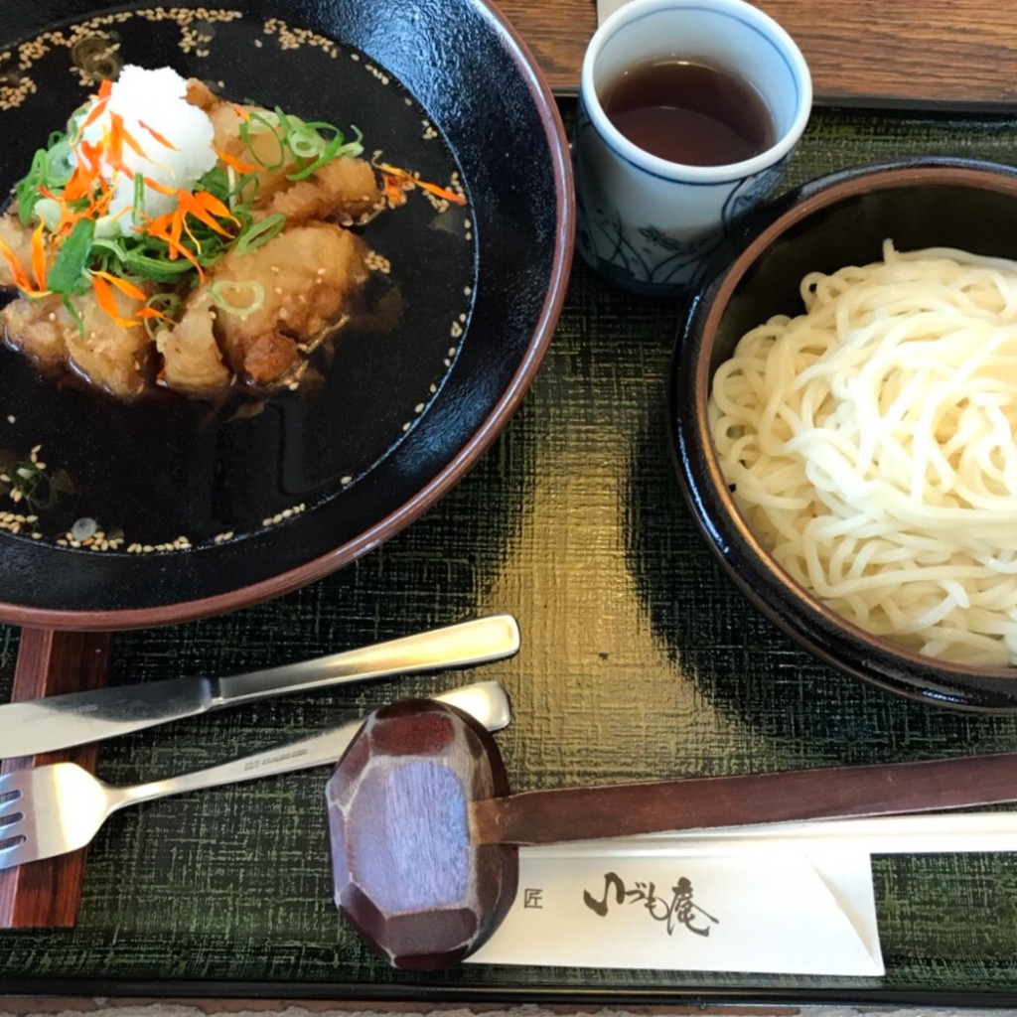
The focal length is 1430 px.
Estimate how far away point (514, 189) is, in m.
0.496
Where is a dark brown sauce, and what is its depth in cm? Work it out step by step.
Pixel: (689, 112)
Endpoints: (602, 93), (773, 132)
Size in pixels = √((773 - 602)² + (132 - 93)²) = 175 px
Real size ≈ 6.0 cm
Distance = focal length · real size / size in pixels = 1430 · 6.0 / 175 = 49.0 cm
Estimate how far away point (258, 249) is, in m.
0.482
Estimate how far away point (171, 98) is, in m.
0.461
